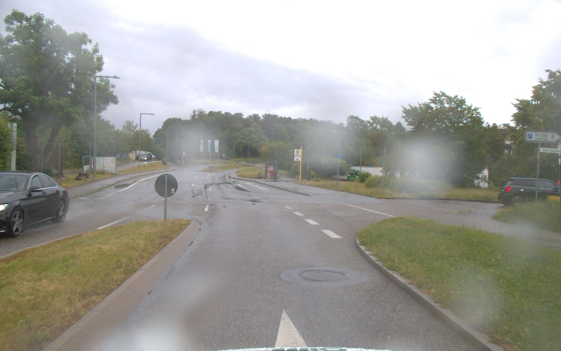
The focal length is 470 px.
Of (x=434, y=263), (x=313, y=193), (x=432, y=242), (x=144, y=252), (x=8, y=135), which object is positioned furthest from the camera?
(x=313, y=193)

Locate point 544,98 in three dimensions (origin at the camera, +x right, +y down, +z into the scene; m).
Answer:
(17.35, -4.74, 31.54)

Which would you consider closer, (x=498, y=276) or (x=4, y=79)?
(x=498, y=276)

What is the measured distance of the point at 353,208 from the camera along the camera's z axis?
20.4 metres

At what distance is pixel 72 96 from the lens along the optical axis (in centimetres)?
3820

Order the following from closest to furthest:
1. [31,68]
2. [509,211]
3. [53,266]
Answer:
[53,266], [509,211], [31,68]

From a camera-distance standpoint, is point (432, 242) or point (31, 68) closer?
point (432, 242)

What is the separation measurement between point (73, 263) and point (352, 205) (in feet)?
54.3

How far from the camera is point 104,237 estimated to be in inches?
376

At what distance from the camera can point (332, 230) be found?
1261cm

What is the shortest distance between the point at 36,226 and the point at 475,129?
1469 inches

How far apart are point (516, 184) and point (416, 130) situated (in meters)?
23.8

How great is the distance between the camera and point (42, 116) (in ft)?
112

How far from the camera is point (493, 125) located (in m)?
38.1

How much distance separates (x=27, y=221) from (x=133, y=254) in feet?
16.7

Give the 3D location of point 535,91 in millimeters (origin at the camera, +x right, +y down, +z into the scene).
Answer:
(17866, -5474, 33637)

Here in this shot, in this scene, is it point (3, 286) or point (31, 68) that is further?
point (31, 68)

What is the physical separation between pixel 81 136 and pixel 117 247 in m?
64.8

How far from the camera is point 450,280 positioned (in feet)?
19.3

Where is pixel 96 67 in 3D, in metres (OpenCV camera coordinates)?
(-16.44, -8.75, 41.05)

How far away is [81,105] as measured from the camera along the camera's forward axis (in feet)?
128

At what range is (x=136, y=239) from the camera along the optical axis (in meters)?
9.38

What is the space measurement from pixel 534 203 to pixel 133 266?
1278 cm
